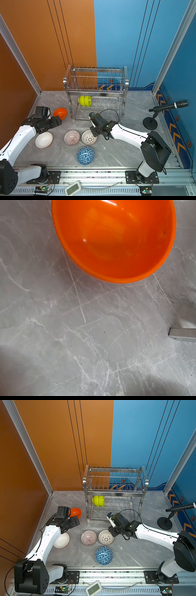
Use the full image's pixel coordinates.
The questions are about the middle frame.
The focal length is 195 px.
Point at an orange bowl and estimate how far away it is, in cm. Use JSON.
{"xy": [112, 213], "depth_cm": 19.7}
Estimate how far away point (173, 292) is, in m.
0.24
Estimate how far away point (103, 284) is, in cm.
21.9
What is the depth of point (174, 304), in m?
0.24
